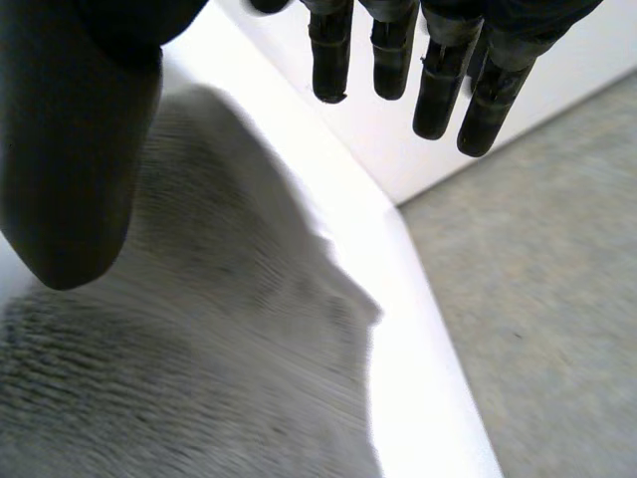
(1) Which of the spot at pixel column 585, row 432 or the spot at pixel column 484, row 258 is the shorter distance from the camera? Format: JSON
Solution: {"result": "spot at pixel column 585, row 432"}
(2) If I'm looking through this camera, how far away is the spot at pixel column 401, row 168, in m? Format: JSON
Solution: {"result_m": 0.792}
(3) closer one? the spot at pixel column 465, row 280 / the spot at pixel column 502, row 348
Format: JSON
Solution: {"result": "spot at pixel column 502, row 348"}
